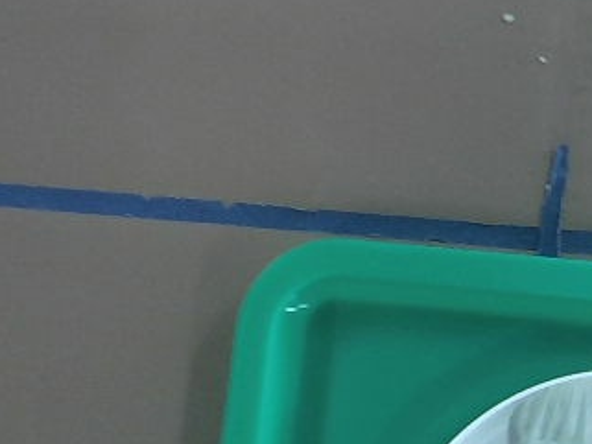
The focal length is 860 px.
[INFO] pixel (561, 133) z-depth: 353 mm
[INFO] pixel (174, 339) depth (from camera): 354 mm
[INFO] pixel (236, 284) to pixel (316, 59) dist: 99 mm
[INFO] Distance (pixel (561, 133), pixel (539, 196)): 28 mm
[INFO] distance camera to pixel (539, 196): 352 mm
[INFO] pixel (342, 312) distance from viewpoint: 349 mm
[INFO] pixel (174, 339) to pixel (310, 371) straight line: 57 mm
